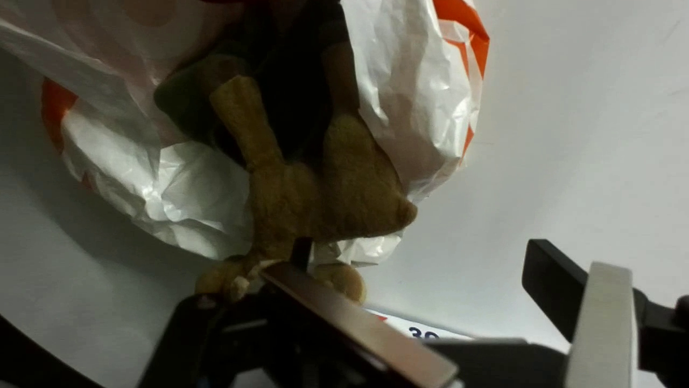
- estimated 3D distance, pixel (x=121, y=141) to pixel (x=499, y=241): 12 inches
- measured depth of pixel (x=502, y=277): 14 inches
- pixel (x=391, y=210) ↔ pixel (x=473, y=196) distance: 6 inches
